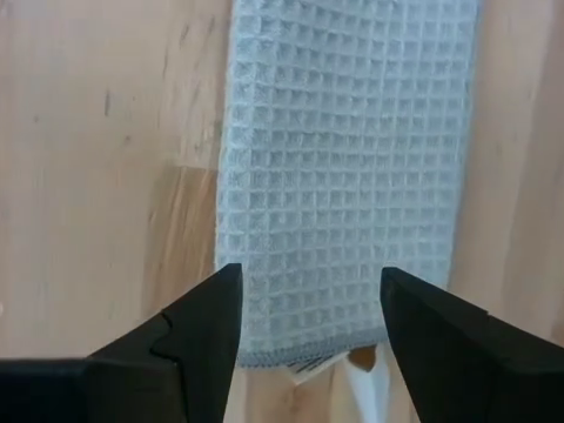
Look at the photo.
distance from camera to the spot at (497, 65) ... 180 millimeters
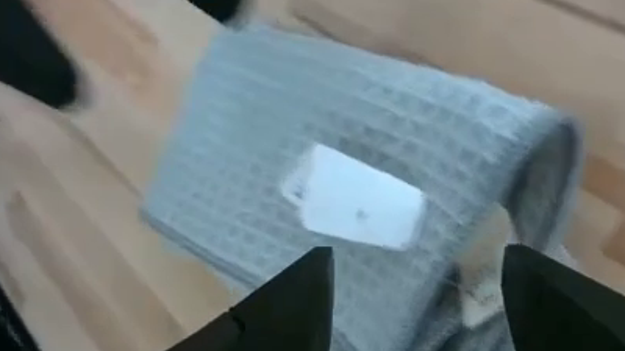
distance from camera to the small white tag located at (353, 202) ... 146 millimeters
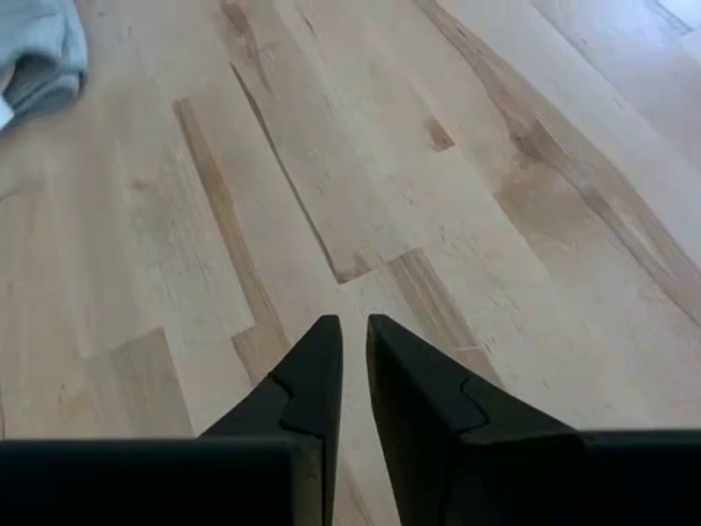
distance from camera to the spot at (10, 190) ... 271 millimeters
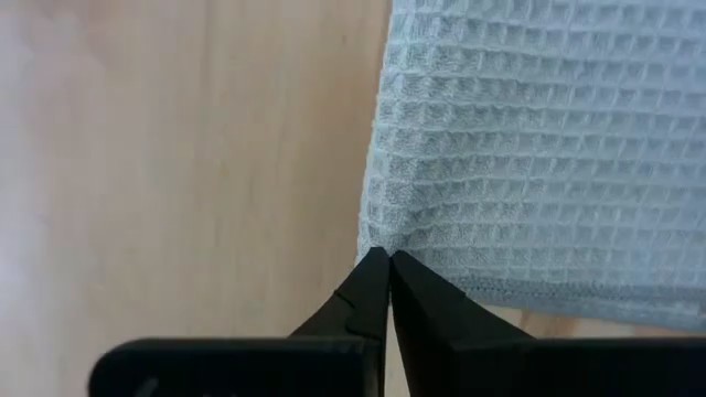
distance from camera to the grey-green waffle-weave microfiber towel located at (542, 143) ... 108 millimeters
